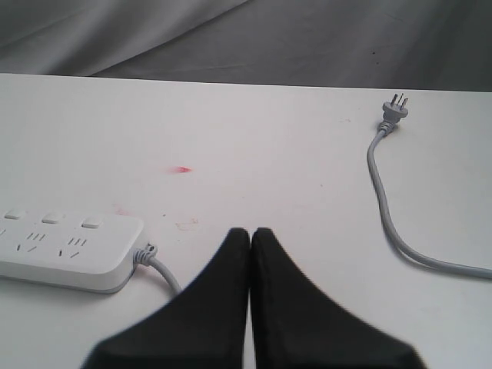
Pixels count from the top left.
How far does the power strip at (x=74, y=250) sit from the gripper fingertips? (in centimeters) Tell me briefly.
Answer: My estimate: 25.2cm.
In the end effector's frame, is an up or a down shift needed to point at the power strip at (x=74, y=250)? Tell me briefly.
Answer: Shift down.
